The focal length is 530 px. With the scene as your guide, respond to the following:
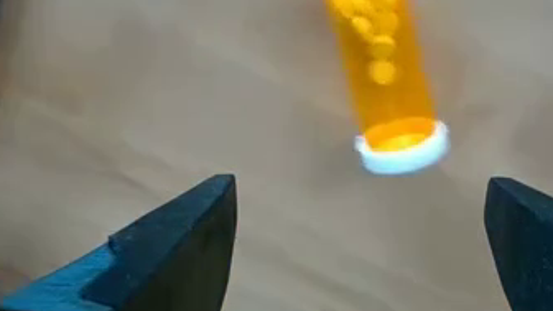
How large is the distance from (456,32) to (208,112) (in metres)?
0.084

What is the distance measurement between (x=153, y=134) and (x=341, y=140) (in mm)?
64

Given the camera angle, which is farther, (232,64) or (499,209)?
(232,64)

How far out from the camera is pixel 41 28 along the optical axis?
17.5cm

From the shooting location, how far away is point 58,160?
0.649ft

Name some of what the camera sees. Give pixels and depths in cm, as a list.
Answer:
- orange medicine bottle (377, 73): 15.9 cm

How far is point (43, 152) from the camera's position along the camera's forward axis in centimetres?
19.7

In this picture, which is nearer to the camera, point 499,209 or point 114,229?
point 499,209

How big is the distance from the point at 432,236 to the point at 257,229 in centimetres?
6.3

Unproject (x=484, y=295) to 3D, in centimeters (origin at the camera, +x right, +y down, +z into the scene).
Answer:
(7.8, 5.2, 19.9)

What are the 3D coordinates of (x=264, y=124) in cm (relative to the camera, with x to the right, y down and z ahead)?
(-0.4, -1.1, 17.9)

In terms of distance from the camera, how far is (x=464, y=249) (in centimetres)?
19.0

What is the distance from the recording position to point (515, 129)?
0.545 ft

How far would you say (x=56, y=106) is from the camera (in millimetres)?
188

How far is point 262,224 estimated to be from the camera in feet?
0.650

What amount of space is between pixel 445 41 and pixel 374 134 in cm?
3.5

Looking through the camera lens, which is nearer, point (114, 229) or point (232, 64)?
point (232, 64)

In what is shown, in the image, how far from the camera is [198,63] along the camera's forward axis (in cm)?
17.2
